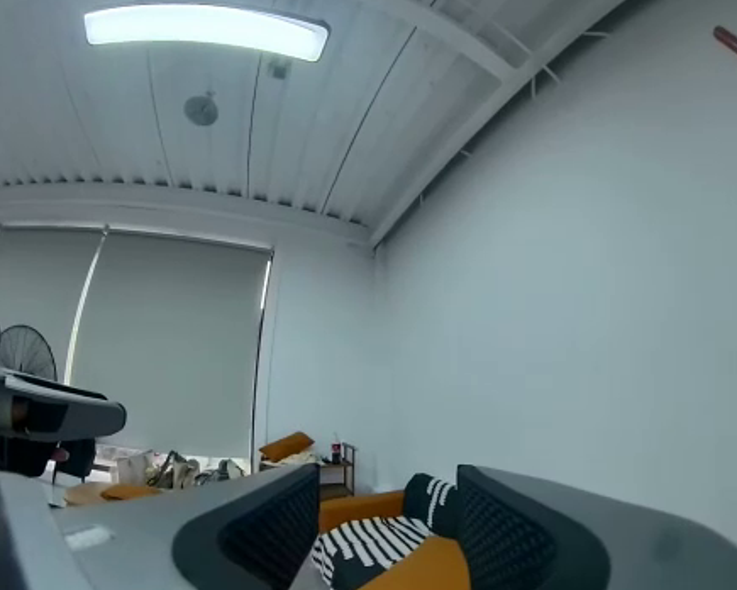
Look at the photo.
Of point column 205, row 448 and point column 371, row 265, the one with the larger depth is point column 371, row 265.
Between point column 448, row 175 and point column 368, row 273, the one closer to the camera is point column 448, row 175.
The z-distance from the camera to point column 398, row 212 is 2.23 m.
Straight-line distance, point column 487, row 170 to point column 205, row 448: 2.90 m.
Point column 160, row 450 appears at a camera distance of 1.52 m.
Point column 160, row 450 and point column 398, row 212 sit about 2.84 m from each other.
